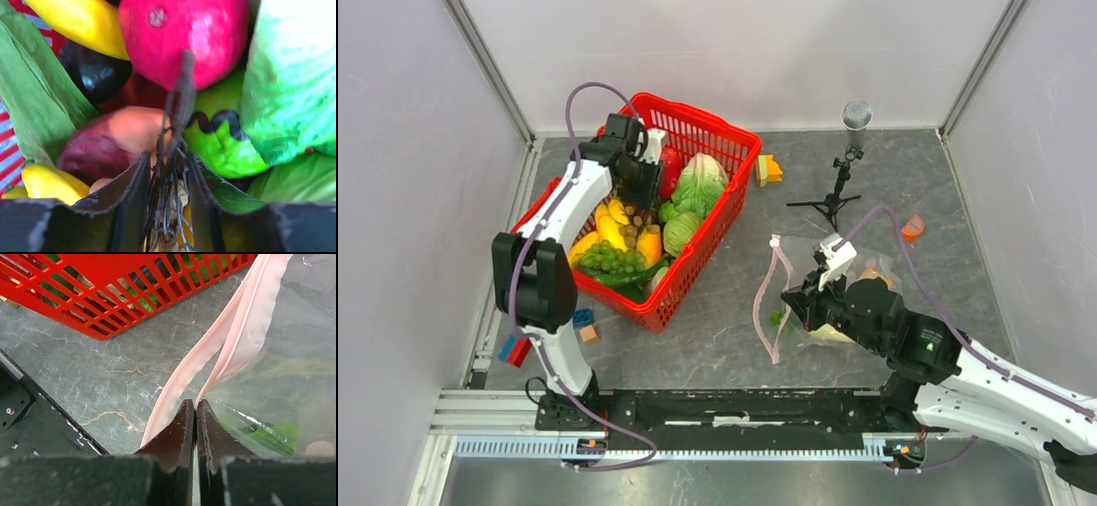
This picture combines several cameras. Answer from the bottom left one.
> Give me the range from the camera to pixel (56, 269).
11.0 in.
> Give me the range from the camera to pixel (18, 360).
19.4 in.
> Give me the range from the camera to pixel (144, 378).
15.7 in.
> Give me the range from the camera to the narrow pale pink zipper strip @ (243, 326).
5.4 in.
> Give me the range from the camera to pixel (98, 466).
1.4 in.
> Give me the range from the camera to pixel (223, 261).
14.2 in.
